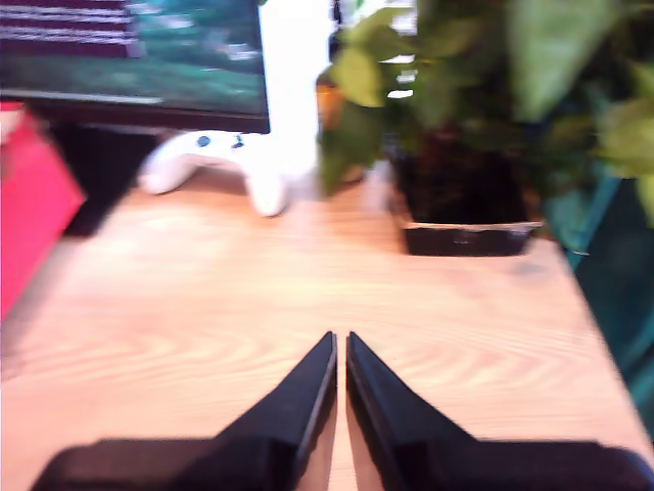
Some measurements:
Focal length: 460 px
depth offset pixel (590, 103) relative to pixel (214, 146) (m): -0.156
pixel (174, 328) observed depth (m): 0.387
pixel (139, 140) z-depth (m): 0.582
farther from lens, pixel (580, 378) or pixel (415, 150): pixel (415, 150)
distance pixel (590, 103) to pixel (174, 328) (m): 0.366
